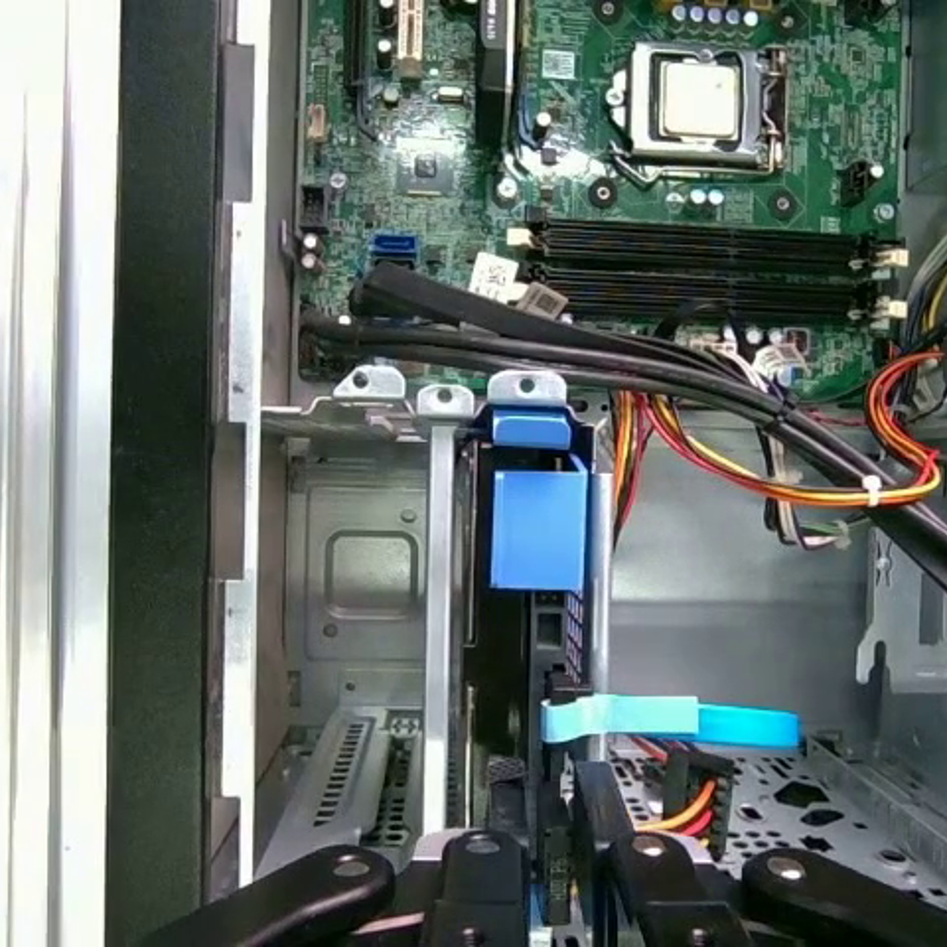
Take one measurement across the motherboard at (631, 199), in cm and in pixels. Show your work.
Actual span ≈ 24.5 cm
Edges: (298, 199), (896, 199)
Span in the image = 896 − 298 = 598 px
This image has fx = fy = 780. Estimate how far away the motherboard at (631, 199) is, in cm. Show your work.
Distance from the camera = focal length × actual span / span in the image = 780 × 24.5 / 598 = 32.0 cm
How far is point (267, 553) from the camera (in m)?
0.28
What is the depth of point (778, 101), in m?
0.32
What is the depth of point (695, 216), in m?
0.32
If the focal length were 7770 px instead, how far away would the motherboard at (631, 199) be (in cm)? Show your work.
Distance from the camera = focal length × actual span / span in the image = 7770 × 24.5 / 598 = 318.3 cm
